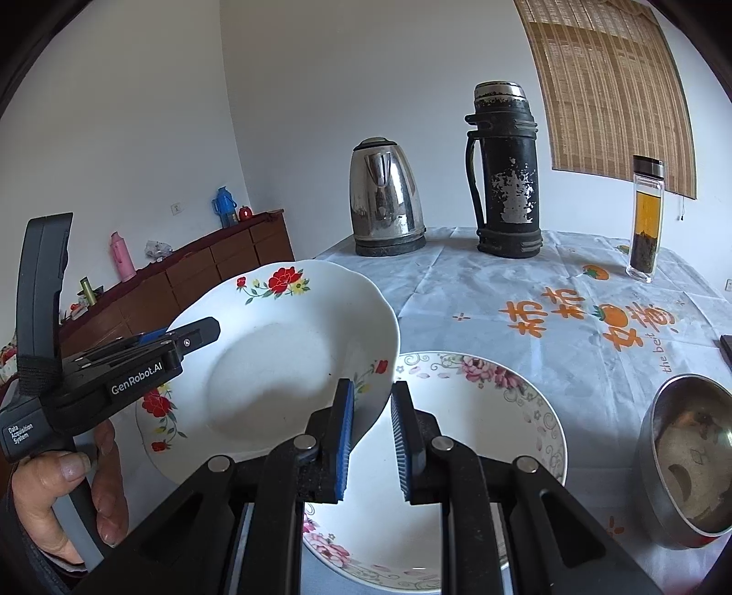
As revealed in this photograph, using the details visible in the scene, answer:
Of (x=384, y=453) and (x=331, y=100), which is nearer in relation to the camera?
(x=384, y=453)

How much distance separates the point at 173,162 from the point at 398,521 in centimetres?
268.6

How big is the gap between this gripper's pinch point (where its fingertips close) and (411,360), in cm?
9.9

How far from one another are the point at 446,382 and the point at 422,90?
187.4 centimetres

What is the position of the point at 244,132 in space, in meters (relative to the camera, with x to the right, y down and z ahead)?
(-1.188, -1.750, 2.078)

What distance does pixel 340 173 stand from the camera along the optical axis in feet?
6.32

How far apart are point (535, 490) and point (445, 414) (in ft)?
0.50

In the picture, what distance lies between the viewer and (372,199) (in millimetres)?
541

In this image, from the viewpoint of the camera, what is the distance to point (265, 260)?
2.26 meters

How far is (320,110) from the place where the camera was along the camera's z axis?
1.69 metres

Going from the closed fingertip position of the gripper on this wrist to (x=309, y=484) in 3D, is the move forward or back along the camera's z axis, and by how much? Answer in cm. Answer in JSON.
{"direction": "back", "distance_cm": 6.4}

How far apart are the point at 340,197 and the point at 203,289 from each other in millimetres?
1240

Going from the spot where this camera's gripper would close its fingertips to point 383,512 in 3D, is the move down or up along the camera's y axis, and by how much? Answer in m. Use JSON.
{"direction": "down", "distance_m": 0.086}

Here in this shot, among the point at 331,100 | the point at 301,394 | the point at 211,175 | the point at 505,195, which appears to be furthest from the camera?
the point at 211,175

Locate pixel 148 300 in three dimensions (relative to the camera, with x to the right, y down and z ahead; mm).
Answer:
(-1421, -91, 1403)

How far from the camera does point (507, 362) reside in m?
0.24

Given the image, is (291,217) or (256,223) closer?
(256,223)

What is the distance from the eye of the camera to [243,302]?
0.20 meters

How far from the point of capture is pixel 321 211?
2183mm

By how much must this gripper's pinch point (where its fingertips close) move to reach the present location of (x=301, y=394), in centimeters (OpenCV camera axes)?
(-4.1, 1.0, 2.9)

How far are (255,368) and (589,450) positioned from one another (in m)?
0.25

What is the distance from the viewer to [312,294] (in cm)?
19.9

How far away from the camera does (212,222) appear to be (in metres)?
2.17

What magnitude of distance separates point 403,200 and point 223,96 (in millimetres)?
2799

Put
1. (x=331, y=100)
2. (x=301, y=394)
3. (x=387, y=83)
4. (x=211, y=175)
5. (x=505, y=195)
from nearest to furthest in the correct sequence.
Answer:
(x=301, y=394) → (x=505, y=195) → (x=387, y=83) → (x=331, y=100) → (x=211, y=175)

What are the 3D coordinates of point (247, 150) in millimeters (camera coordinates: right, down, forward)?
(-1165, -1575, 2179)
